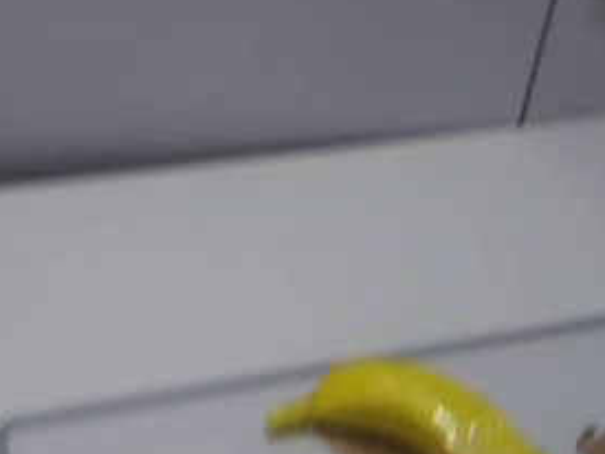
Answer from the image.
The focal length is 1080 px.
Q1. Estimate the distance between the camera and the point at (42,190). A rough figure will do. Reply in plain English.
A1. Seen from the camera, the point at (42,190) lies at a depth of 78 cm.

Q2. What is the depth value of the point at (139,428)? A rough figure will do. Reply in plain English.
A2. The camera is separated from the point at (139,428) by 57 cm.

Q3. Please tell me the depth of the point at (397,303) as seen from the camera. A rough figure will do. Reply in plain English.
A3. From where the picture was taken, the point at (397,303) is about 69 cm away.

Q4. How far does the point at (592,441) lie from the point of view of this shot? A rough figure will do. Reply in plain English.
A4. The distance between the lens and the point at (592,441) is 58 cm.

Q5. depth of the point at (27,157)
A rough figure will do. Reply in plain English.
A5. From the look of it, the point at (27,157) is 73 cm from the camera.

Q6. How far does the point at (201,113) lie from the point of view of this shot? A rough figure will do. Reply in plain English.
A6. Relative to the camera, the point at (201,113) sits at a depth of 76 cm.

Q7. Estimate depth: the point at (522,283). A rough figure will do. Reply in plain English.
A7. From where the picture was taken, the point at (522,283) is about 71 cm away.

